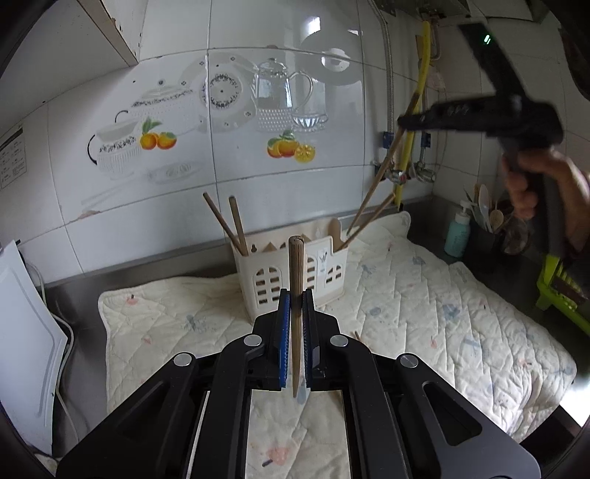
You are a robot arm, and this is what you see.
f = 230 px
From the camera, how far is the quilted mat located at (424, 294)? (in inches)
16.1 inches
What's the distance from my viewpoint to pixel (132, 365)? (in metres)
0.261 metres
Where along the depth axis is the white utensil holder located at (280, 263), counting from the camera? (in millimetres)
331 millimetres
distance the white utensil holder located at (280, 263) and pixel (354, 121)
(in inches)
13.7 inches
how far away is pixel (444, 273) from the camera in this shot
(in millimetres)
461 millimetres
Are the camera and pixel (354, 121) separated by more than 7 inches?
yes
